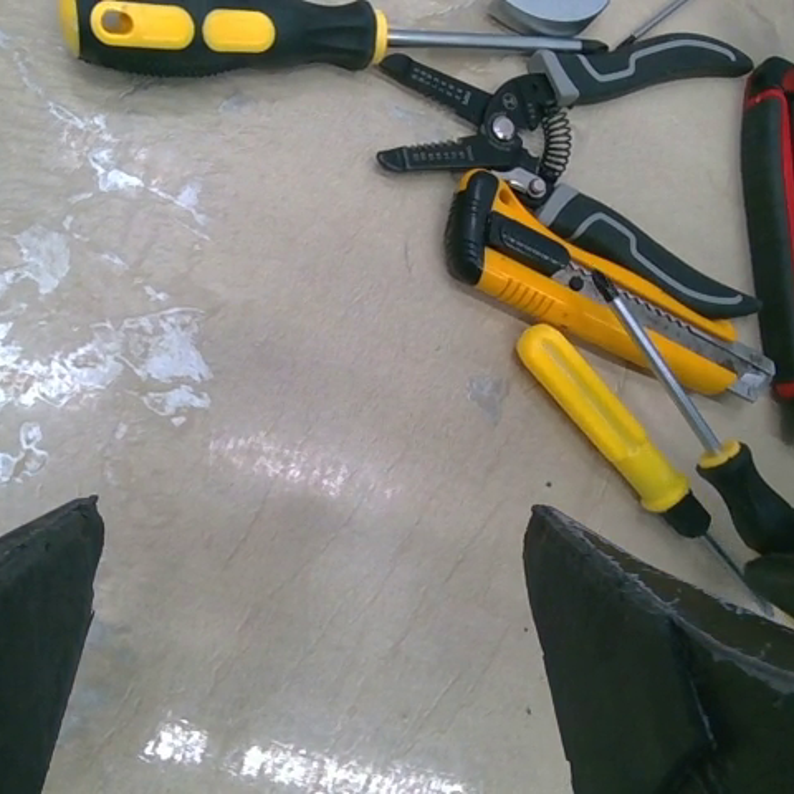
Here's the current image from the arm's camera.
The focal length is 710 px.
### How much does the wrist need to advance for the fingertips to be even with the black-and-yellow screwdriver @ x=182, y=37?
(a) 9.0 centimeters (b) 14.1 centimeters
(b)

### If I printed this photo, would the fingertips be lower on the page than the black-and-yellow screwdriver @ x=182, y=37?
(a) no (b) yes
(b)

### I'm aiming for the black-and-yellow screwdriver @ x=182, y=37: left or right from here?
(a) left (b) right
(a)

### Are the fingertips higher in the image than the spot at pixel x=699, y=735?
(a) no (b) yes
(b)

